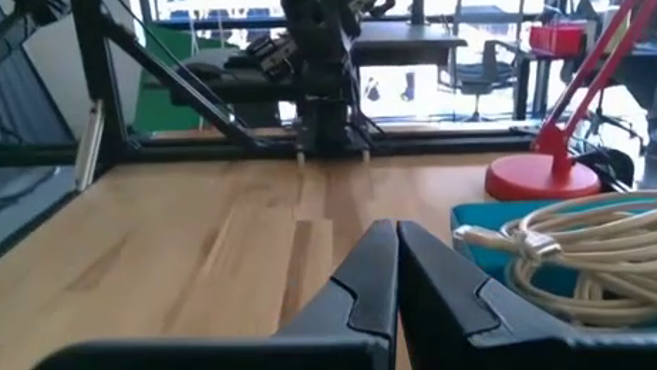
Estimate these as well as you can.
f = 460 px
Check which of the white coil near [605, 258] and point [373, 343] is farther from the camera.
The white coil near [605, 258]
